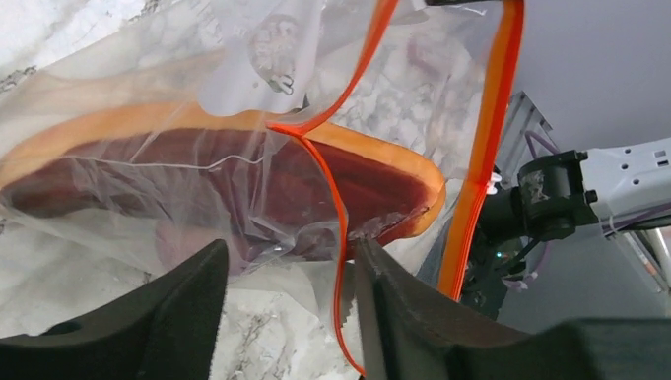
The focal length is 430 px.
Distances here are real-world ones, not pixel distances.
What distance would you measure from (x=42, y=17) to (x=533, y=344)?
0.41 metres

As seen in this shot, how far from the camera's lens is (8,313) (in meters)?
0.26

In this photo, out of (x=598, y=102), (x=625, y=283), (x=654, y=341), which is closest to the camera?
(x=654, y=341)

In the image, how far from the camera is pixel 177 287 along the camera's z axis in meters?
0.09

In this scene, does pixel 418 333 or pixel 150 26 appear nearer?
pixel 418 333

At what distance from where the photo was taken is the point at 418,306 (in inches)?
3.39

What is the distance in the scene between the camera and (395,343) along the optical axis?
0.08m

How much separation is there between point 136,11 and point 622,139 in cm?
74.9

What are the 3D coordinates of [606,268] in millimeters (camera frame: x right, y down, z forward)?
(464, 135, 753)

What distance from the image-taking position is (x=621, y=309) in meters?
0.74

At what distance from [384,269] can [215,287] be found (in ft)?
0.16

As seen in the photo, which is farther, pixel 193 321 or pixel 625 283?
pixel 625 283

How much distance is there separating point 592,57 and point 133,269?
71.0 centimetres

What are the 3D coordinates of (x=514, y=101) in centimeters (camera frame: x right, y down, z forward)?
(30.7, -15.1, 75.1)

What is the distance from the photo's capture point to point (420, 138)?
1.850ft

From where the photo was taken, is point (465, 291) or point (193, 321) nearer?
point (193, 321)

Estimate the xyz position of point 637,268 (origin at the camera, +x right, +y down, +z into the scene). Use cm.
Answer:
(56.8, 14.8, 82.8)

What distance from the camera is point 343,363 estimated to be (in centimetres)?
39.4

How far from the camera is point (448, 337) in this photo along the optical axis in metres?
0.06

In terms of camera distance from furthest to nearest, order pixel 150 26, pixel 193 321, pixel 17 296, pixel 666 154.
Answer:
pixel 666 154 > pixel 150 26 > pixel 17 296 > pixel 193 321

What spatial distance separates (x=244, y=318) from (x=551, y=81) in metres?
0.65

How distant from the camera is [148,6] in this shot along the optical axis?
0.39 metres

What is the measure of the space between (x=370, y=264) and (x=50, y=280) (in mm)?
265
